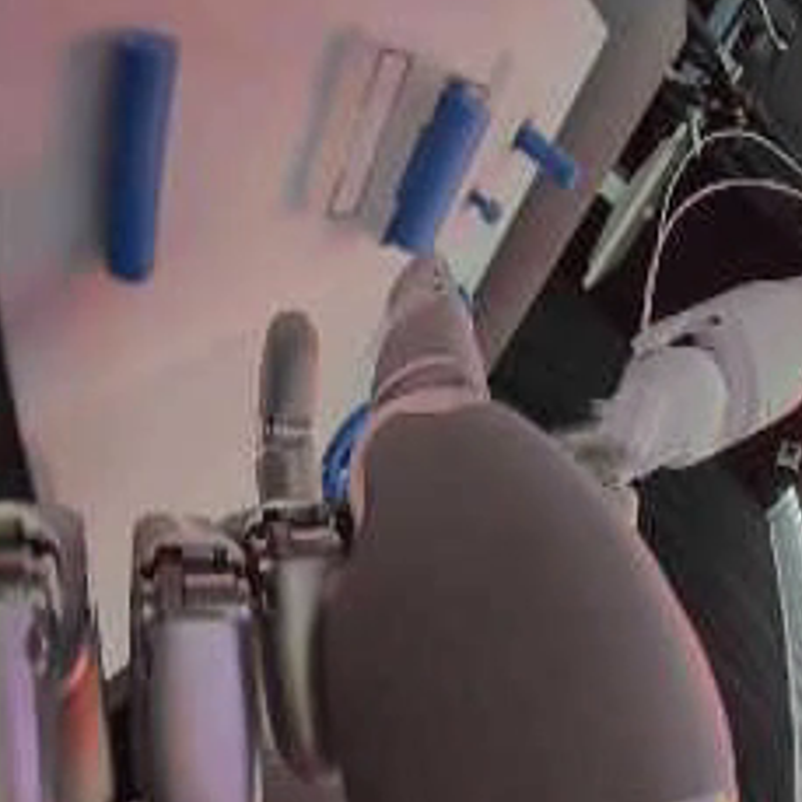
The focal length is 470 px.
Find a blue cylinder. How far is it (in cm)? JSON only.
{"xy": [141, 82], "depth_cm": 7.8}
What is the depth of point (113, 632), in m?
0.241
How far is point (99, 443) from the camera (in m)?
0.154
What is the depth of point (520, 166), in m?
0.299
